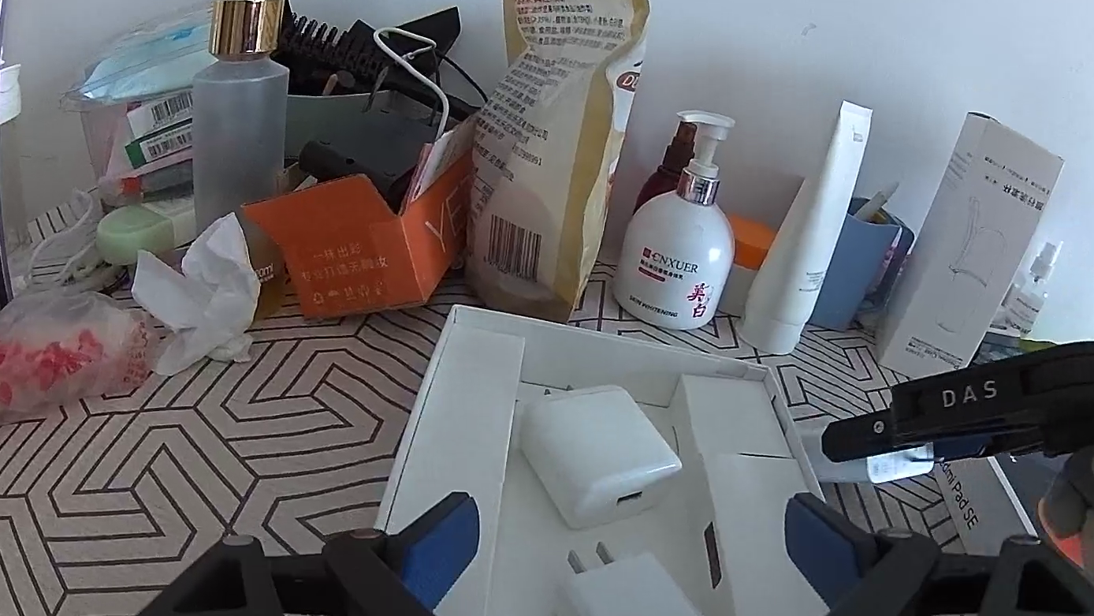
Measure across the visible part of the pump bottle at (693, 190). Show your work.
True span ≈ 14.7 cm
Edges: (658, 326), (714, 114)
Apparent span = √((714 - 658)² + (326 - 114)²) = 219 px
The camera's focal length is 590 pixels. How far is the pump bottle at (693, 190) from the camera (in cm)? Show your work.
Distance = focal length · true span / apparent span = 590 · 14.7 / 219 = 39.6 cm
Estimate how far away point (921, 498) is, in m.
0.319
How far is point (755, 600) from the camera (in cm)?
19.6
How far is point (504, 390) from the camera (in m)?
0.259
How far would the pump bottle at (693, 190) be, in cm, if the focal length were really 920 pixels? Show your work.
Distance = focal length · true span / apparent span = 920 · 14.7 / 219 = 61.8 cm
